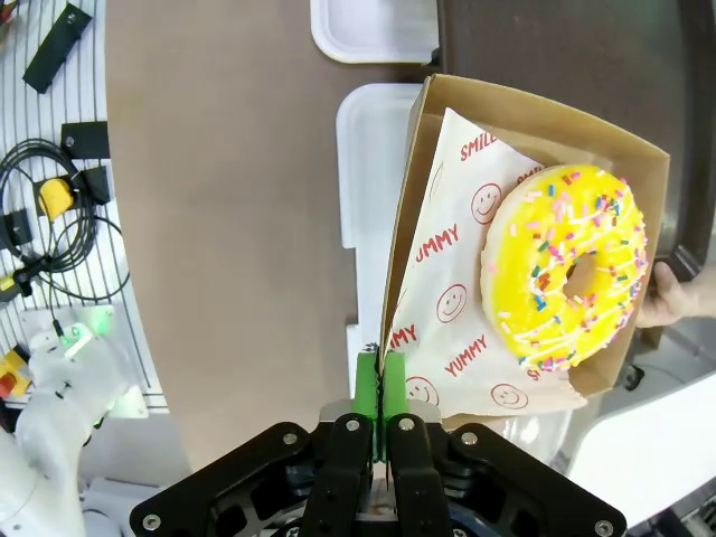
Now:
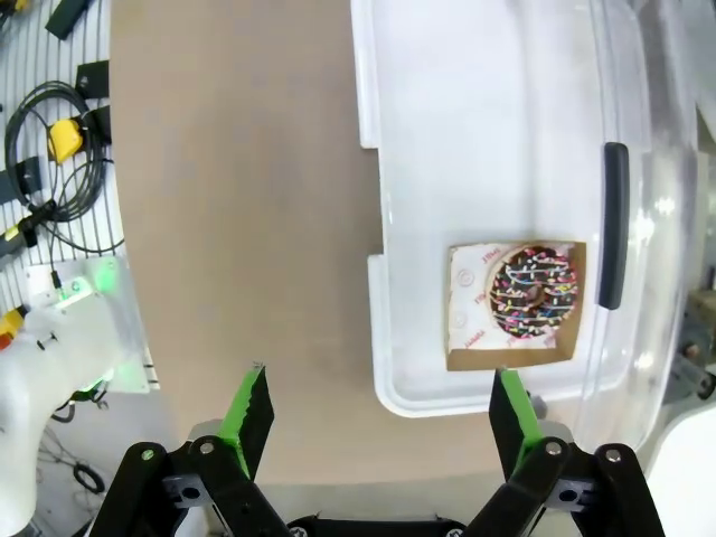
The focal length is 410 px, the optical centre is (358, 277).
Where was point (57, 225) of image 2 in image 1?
[51, 275]
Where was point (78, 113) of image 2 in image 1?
[66, 172]
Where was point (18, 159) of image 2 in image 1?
[4, 211]
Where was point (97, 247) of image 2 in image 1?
[93, 295]
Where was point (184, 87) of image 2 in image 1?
[186, 184]
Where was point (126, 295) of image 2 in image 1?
[123, 337]
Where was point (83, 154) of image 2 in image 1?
[74, 212]
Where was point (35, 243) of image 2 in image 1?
[30, 292]
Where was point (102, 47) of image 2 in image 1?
[85, 104]
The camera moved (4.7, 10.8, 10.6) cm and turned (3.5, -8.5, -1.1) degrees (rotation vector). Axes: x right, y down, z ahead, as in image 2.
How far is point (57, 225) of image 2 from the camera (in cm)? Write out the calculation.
In image 1: (51, 275)
Lens distortion: too large to triangulate
Estimated depth ≈ 53.6 cm
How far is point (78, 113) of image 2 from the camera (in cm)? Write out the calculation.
In image 1: (66, 172)
Lens distortion: too large to triangulate
Estimated depth ≈ 48.3 cm
